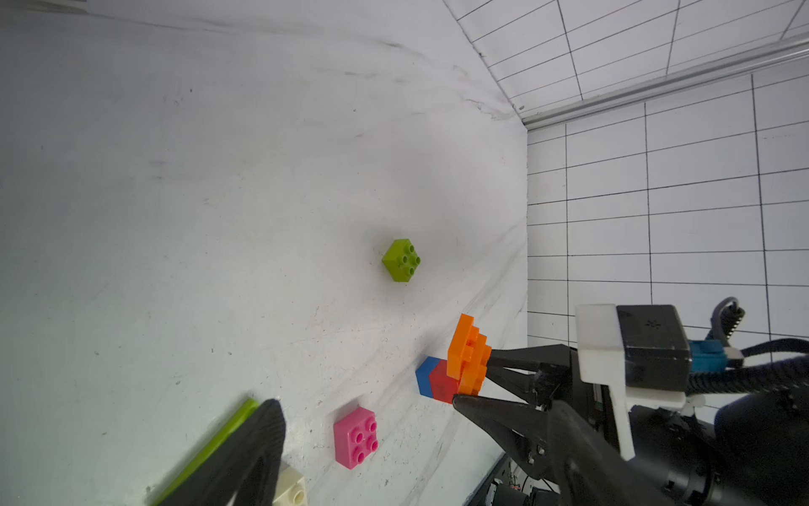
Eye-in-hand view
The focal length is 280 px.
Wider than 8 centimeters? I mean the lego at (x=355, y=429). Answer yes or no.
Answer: No.
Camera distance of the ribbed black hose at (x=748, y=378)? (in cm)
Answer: 13.1 centimeters.
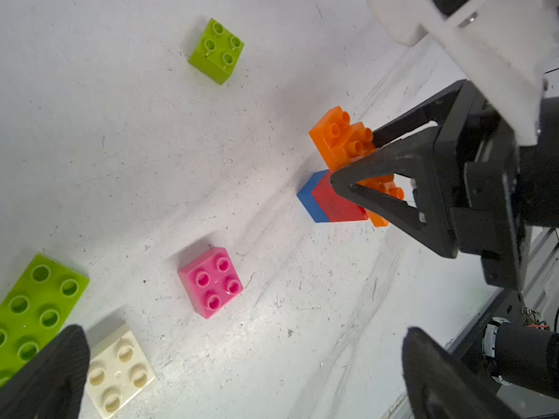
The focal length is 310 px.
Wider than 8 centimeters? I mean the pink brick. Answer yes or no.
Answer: No.
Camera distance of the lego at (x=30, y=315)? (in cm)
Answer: 15.9 centimeters.
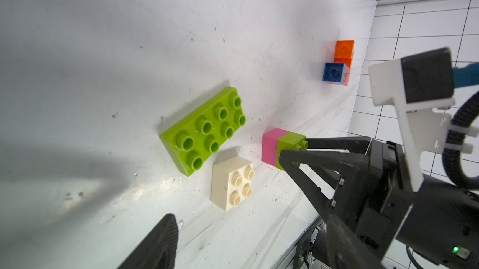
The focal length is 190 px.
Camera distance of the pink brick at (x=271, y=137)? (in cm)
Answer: 20.7 centimeters.
